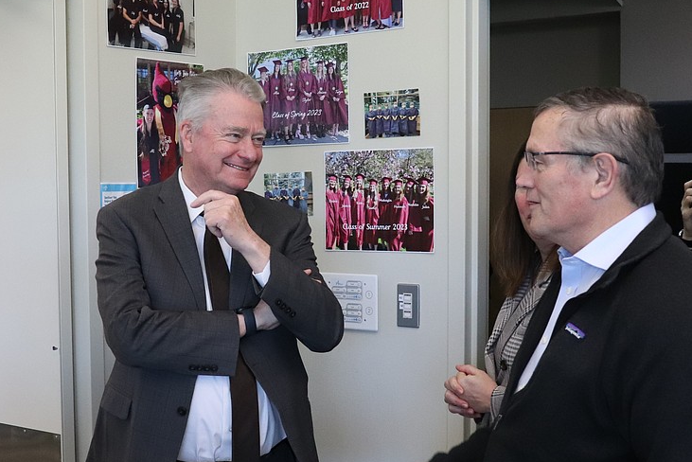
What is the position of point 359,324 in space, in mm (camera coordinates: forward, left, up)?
(2970, -41, -296)

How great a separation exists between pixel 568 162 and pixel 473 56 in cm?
126

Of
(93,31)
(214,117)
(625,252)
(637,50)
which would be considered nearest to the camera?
(625,252)

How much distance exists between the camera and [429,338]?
2.86 meters

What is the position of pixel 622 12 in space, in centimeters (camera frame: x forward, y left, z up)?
(538, -153, 121)

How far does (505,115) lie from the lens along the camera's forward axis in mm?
5888

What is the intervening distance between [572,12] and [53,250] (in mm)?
3927

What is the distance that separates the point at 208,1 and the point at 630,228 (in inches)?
74.7

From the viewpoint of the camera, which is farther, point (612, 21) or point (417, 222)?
point (612, 21)

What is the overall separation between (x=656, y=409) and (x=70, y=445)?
71.9 inches

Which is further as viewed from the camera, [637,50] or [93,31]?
[637,50]

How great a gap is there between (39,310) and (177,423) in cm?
77

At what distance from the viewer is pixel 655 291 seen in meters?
1.44

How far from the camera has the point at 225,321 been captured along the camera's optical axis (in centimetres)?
208

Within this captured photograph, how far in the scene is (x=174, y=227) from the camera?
7.28 ft

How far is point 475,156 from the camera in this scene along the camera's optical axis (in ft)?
9.22

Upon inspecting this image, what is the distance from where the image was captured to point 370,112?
294cm

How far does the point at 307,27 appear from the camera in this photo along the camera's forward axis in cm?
305

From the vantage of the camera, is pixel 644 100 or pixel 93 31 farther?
pixel 93 31

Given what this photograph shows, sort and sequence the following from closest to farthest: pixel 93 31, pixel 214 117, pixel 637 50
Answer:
pixel 214 117 → pixel 93 31 → pixel 637 50

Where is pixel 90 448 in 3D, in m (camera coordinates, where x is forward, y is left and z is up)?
(2.30, 0.64, -0.55)

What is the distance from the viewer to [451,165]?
9.18 feet

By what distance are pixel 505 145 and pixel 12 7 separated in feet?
12.2
